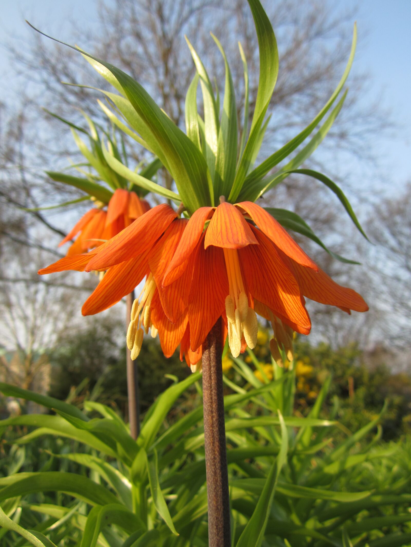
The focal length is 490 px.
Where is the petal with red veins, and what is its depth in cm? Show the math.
Pixel: (228, 228)
Opposite edges: (211, 218), (256, 244)
Apparent size = √((256 - 211)² + (244 - 218)²) = 52 px
Physical size ≈ 2.2 cm
Depth = focal length × physical size / apparent size = 490 × 2.2 / 52 = 20.7 cm
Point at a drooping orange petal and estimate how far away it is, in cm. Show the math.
Pixel: (207, 291)
Opposite edges: (194, 350), (212, 245)
Apparent size = √((212 - 194)² + (350 - 245)²) = 107 px
Physical size ≈ 5.4 cm
Depth = focal length × physical size / apparent size = 490 × 5.4 / 107 = 24.7 cm
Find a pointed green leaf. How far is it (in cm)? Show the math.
Pixel: (167, 142)
Opposite edges: (33, 27), (212, 201)
Apparent size = √((212 - 33)² + (201 - 27)²) = 250 px
Physical size ≈ 12.3 cm
Depth = focal length × physical size / apparent size = 490 × 12.3 / 250 = 24.1 cm
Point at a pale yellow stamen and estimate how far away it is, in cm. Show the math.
Pixel: (238, 307)
Opposite edges: (231, 249), (238, 355)
Apparent size = √((238 - 231)² + (355 - 249)²) = 106 px
Physical size ≈ 5.1 cm
Depth = focal length × physical size / apparent size = 490 × 5.1 / 106 = 23.6 cm
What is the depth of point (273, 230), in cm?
20.9
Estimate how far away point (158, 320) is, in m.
0.264
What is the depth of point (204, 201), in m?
0.259
